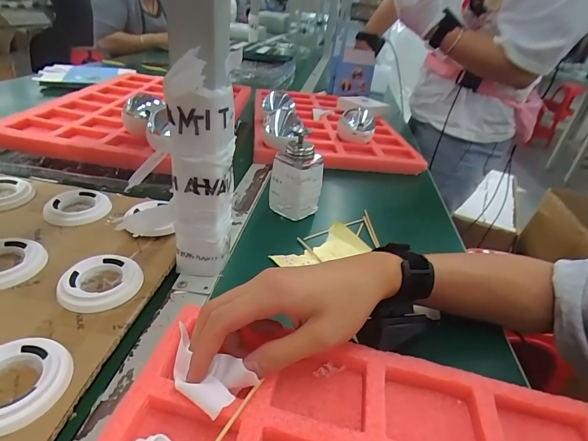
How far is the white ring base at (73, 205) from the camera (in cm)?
44.0
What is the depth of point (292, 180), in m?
0.465
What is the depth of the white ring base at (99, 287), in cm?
33.6
